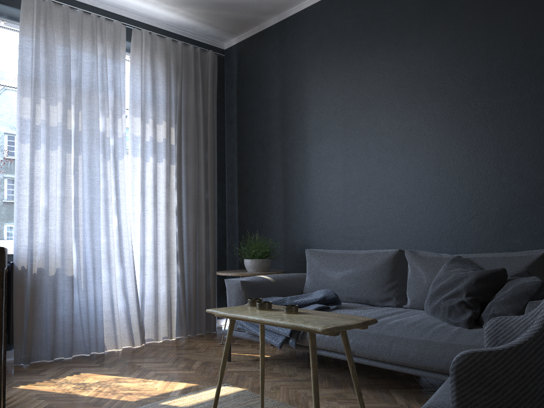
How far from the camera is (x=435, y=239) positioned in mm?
3238

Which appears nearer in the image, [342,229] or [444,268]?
[444,268]

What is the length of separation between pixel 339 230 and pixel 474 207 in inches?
44.2

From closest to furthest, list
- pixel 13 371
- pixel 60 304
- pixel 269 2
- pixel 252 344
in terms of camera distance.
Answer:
1. pixel 13 371
2. pixel 60 304
3. pixel 252 344
4. pixel 269 2

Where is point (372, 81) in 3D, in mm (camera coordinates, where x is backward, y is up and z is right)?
(-3667, 1016, 784)

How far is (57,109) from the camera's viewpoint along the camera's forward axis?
12.1 feet

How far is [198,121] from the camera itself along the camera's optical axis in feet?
15.0

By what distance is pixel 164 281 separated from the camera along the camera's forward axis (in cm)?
425

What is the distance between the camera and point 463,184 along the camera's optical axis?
3107mm

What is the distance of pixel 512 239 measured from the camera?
2872 mm

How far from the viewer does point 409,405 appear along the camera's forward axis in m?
2.43

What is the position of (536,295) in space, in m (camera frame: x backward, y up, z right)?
(-2.08, -0.37, 1.17)

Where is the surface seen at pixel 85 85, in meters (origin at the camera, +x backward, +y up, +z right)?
(-3.86, 1.04, -1.53)

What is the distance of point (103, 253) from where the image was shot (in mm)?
3842

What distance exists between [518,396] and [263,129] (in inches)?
147

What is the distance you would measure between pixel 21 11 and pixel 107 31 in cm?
67

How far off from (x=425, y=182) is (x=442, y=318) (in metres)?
1.17

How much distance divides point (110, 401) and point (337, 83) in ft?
9.46

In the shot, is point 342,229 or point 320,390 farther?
point 342,229

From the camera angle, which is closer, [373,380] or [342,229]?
[373,380]

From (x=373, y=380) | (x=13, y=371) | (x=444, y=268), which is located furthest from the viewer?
(x=13, y=371)

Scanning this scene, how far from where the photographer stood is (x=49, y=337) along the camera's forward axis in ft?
11.5

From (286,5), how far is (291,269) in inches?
94.3
